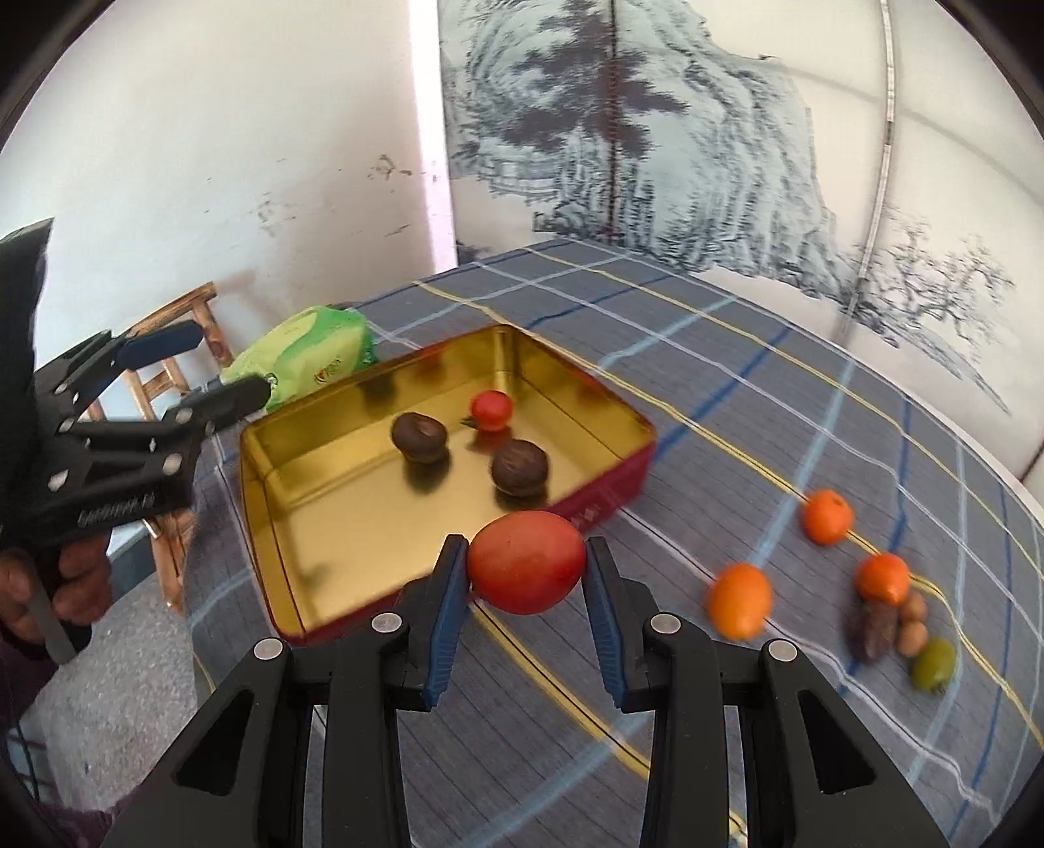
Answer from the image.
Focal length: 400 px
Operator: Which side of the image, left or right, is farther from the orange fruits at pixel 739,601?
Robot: Left
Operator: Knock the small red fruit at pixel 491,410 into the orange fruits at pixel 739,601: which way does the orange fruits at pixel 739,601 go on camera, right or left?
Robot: Right
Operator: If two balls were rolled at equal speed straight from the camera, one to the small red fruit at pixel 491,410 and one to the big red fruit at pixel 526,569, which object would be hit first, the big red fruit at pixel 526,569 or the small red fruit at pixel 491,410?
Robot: The big red fruit
